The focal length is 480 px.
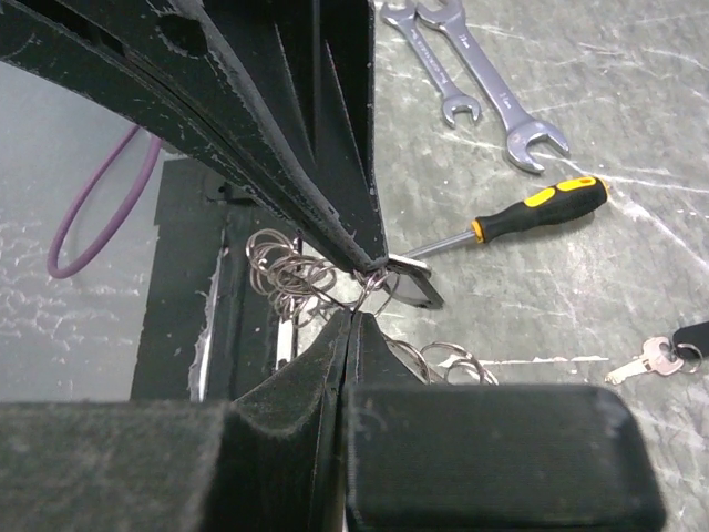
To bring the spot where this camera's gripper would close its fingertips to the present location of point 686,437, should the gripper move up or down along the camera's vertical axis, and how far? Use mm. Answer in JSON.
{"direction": "down", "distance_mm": 91}

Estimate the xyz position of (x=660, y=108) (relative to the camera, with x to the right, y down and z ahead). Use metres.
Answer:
(0.260, -0.134, 0.393)

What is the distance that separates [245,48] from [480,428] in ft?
0.346

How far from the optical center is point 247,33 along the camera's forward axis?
113 millimetres

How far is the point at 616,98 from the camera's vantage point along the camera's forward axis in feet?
1.320

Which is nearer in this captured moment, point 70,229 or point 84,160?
point 70,229

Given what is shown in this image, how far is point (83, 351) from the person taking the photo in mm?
373

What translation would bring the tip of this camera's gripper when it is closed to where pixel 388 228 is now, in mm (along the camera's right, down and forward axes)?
(27, -48, 233)

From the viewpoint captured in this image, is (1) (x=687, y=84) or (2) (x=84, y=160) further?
(2) (x=84, y=160)

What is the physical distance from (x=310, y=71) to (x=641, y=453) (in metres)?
0.115

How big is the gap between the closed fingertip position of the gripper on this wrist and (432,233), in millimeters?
239

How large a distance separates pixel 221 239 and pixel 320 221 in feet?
0.921

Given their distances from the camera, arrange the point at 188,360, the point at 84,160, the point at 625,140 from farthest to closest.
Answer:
1. the point at 84,160
2. the point at 625,140
3. the point at 188,360

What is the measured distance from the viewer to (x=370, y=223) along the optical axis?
0.465 ft

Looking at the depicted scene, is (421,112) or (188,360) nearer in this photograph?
(188,360)

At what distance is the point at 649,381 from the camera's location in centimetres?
31.2

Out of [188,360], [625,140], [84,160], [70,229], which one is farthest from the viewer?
[84,160]

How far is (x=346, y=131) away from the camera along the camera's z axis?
14.0 cm

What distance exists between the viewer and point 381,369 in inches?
3.75

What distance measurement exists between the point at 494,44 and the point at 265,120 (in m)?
0.405

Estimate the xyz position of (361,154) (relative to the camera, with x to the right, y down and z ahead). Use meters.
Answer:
(0.002, -0.033, 0.142)

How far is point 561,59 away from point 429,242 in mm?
220

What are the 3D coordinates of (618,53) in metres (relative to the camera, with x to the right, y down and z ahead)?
(0.239, -0.192, 0.420)

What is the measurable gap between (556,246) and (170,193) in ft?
1.052

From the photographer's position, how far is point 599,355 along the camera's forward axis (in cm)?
32.3

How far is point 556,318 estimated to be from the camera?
33.7 centimetres

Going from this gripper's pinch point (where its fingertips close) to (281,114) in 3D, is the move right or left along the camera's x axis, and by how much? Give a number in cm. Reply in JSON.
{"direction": "left", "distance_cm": 1.8}
